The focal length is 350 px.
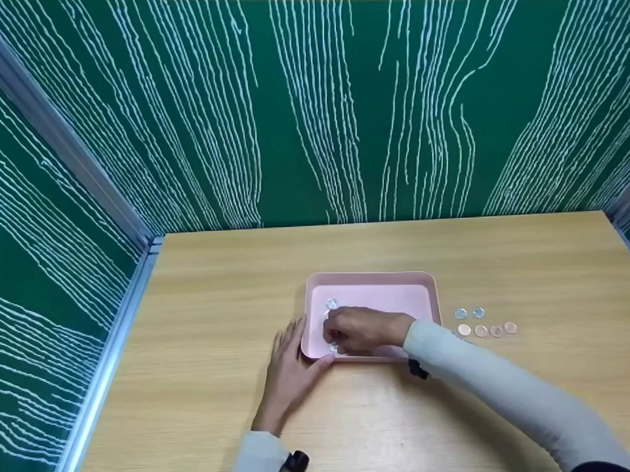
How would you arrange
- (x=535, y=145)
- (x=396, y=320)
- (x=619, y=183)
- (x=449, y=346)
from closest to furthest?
1. (x=449, y=346)
2. (x=396, y=320)
3. (x=535, y=145)
4. (x=619, y=183)

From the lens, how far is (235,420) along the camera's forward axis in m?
0.622

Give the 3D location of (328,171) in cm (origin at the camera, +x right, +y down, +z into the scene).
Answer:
(3.0, -14.0, 75.4)

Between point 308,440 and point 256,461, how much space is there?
96 mm

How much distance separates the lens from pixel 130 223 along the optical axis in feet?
2.909

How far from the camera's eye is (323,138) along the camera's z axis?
27.10 inches

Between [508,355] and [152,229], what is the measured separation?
0.880 metres

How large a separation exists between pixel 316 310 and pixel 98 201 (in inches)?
21.51

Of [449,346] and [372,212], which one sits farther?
[372,212]

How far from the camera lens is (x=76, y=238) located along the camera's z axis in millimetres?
738

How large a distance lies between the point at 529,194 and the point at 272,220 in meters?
0.632

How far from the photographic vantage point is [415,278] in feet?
2.410

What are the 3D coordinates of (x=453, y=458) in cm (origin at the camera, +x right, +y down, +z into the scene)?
(22.4, 36.1, 54.7)

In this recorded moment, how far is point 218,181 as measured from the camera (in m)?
0.789

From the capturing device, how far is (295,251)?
0.838 meters

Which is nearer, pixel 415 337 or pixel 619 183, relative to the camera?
pixel 415 337

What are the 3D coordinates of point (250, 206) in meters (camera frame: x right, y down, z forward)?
(-0.156, -0.073, 0.854)

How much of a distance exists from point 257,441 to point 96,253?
54.3 cm

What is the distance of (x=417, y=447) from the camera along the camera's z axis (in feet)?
1.837

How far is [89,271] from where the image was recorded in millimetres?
766

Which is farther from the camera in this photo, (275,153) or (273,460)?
(275,153)

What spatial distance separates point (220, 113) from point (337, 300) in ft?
1.425

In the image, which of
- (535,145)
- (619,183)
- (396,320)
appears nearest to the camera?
(396,320)
